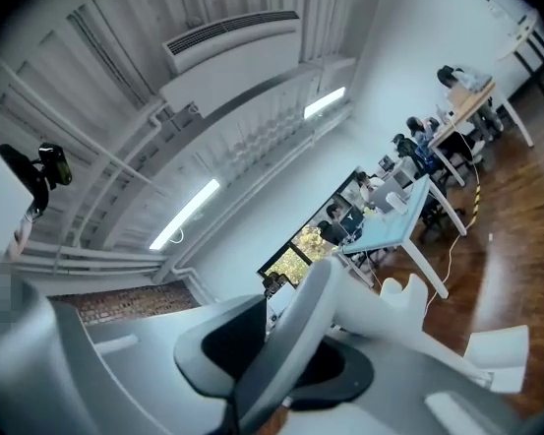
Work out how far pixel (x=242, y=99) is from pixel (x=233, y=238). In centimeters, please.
233 cm
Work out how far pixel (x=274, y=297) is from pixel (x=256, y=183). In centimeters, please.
174 cm
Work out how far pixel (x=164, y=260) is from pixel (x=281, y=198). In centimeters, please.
248 cm
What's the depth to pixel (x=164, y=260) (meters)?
2.06 m
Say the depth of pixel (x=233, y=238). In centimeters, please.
290 cm
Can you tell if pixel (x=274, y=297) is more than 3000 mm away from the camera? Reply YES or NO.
NO
